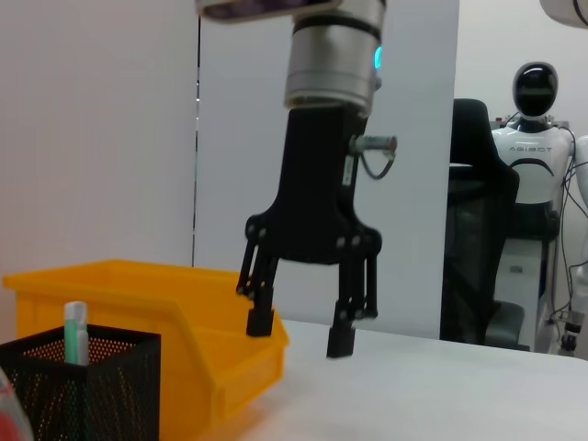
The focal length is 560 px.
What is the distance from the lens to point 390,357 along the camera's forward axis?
69.9 centimetres

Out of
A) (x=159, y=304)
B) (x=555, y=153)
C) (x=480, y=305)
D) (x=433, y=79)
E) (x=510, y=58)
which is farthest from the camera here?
(x=510, y=58)

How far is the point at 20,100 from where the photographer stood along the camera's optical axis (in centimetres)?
58.4

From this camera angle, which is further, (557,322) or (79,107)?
(557,322)

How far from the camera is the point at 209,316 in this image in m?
0.56

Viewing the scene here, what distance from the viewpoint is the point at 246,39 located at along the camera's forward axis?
2.872ft

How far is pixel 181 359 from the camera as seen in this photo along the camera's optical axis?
0.42 metres

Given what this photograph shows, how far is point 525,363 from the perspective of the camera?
701 mm

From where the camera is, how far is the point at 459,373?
0.65 m

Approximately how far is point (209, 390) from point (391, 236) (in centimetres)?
48.2

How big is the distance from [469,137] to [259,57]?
2.841 feet

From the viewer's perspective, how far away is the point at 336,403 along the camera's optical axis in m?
0.55

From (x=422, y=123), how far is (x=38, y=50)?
0.51 metres

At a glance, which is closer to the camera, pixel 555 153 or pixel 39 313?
pixel 39 313

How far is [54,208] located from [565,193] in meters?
2.13

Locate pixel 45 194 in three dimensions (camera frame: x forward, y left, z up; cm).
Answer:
(62.4, 26.8, 3.2)

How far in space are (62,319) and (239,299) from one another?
158mm

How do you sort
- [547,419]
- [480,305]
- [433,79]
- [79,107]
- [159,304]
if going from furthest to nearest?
[480,305]
[433,79]
[79,107]
[547,419]
[159,304]

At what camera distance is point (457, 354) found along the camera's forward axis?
72.6 centimetres

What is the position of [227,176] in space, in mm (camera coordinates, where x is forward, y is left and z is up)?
(898, 97, 74)

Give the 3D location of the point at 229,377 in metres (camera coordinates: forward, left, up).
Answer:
(0.426, 0.044, -0.117)

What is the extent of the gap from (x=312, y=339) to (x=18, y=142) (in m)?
0.44

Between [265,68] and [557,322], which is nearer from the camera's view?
[265,68]
